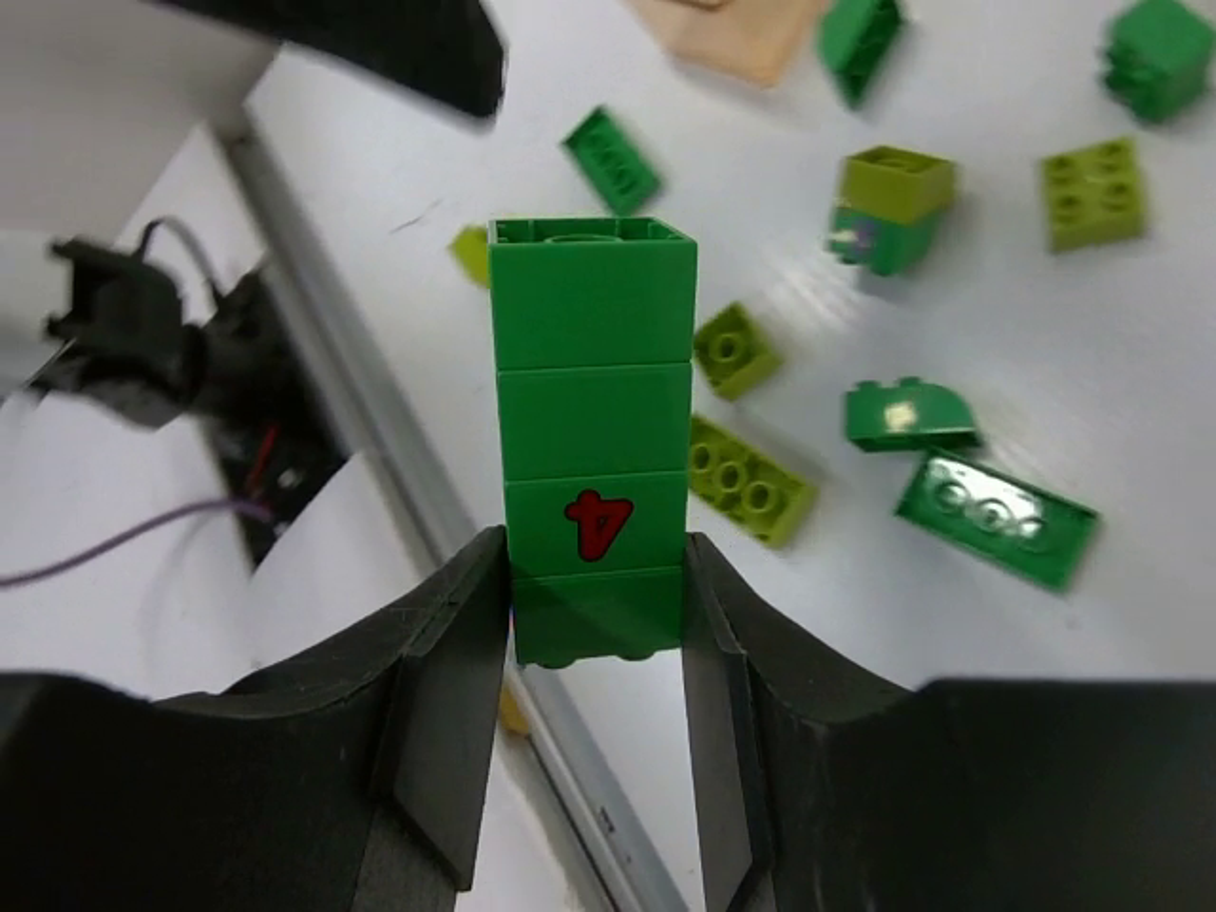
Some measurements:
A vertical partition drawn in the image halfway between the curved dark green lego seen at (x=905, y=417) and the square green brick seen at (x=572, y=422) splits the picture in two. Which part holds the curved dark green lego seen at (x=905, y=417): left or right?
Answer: right
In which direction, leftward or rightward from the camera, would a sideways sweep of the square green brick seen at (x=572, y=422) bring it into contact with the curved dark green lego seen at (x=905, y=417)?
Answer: rightward
